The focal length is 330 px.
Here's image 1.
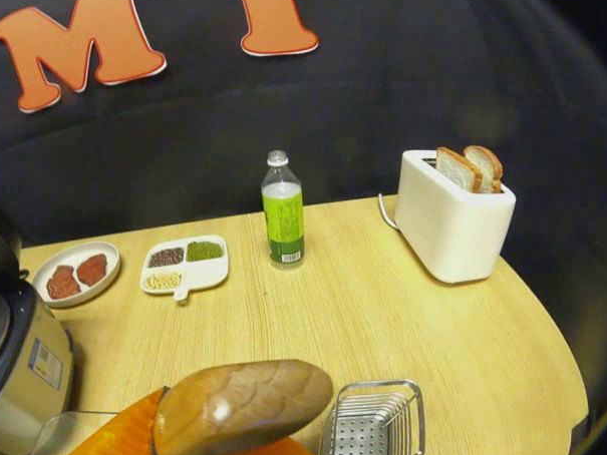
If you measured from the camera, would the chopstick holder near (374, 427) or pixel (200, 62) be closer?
the chopstick holder near (374, 427)

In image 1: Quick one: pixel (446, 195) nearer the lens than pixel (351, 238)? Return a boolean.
true

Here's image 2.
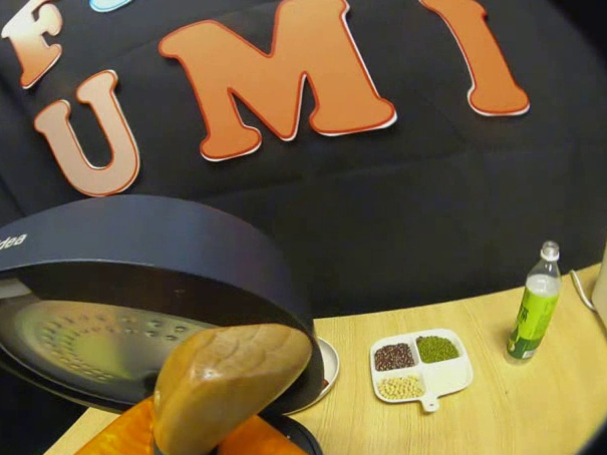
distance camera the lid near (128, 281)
The depth is 80 millimetres.

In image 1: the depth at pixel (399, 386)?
It's about 327 millimetres away.

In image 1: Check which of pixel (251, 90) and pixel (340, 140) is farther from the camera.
Pixel (340, 140) is more distant.

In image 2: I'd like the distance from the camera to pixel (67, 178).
It's about 614 millimetres away.

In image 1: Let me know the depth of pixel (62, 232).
About 680 millimetres.

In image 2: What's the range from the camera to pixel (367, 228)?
About 628 millimetres.

